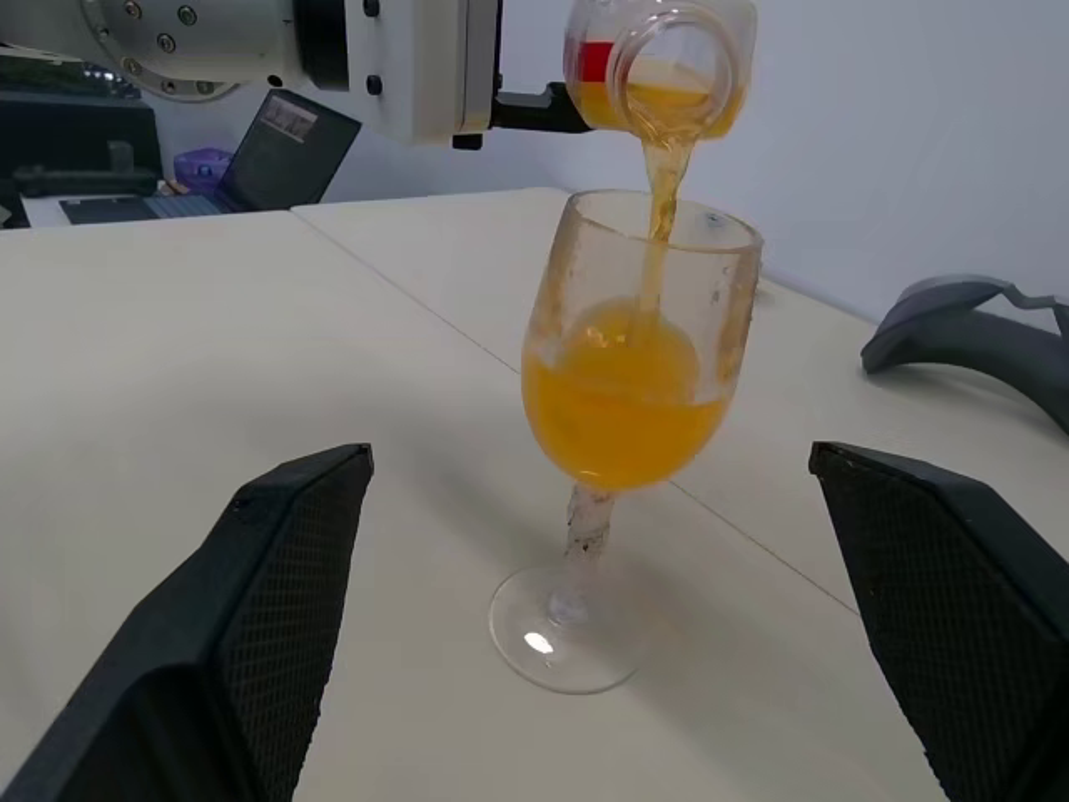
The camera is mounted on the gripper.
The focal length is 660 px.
The physical width of the drink at (618,416) comes out to 5.7 cm.
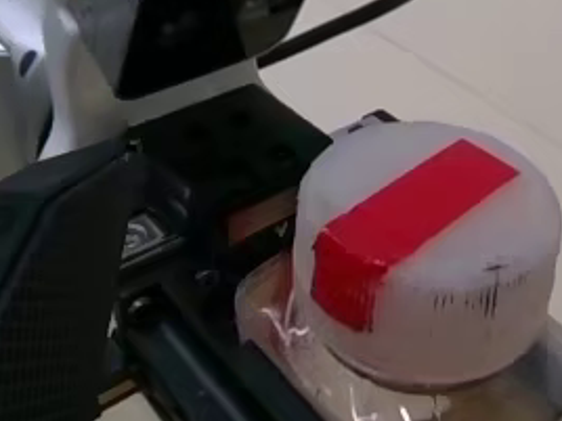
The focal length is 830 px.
The physical width of the white cap comes out to 3.8 cm.
